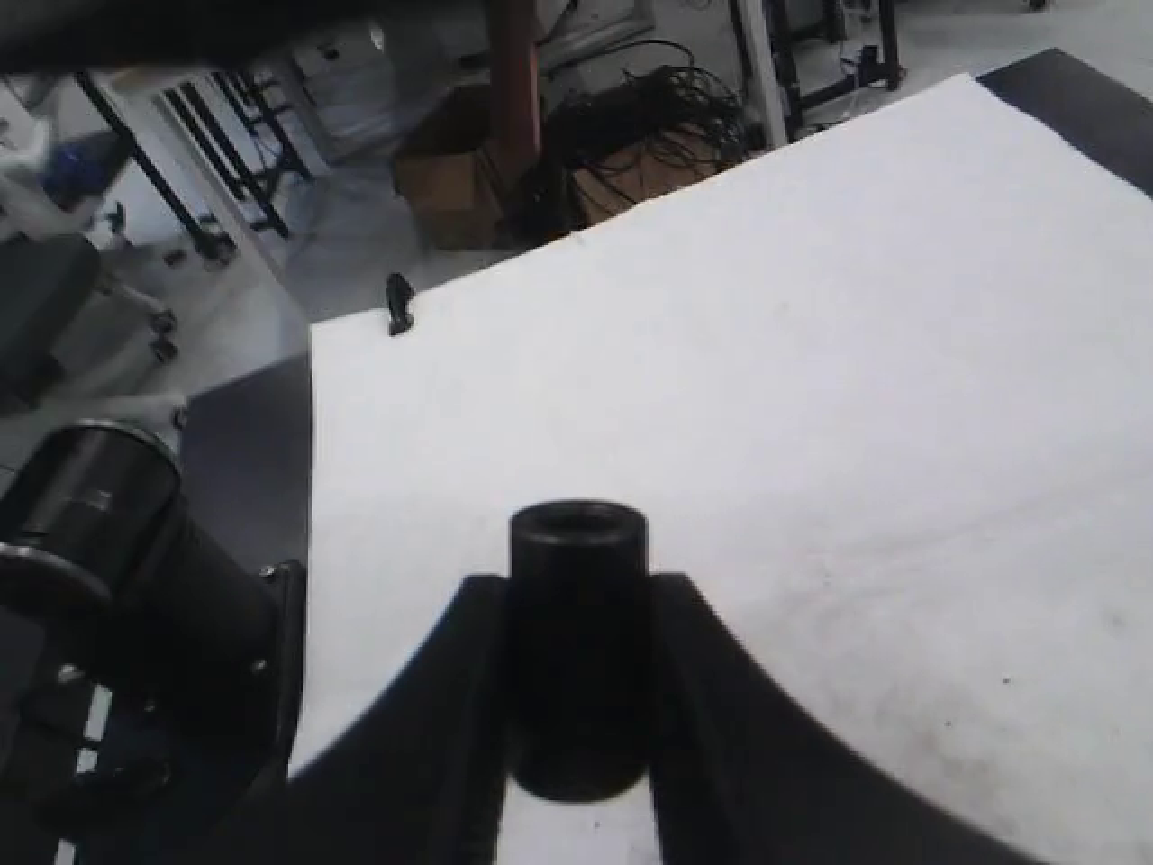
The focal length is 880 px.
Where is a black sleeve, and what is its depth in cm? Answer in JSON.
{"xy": [577, 631], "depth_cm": 10.3}
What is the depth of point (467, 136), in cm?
227.3
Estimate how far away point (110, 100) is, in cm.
246.1
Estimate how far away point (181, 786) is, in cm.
49.1
